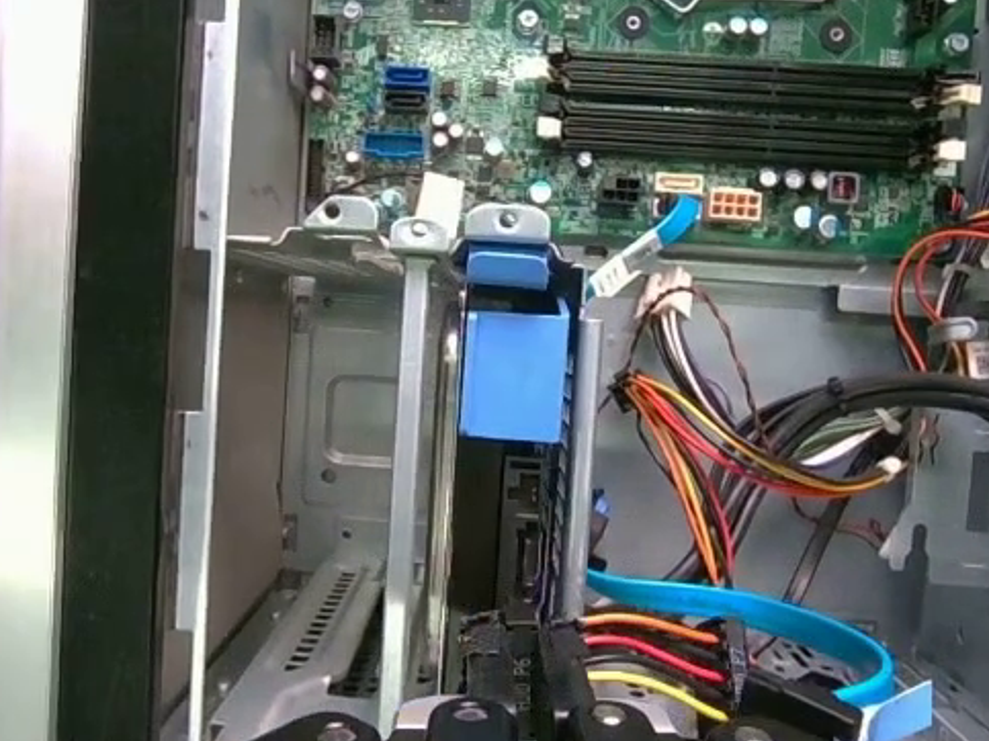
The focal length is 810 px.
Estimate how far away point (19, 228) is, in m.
0.336
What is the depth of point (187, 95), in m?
0.156
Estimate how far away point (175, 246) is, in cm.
15.6
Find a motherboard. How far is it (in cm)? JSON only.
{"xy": [594, 35], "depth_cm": 30.6}
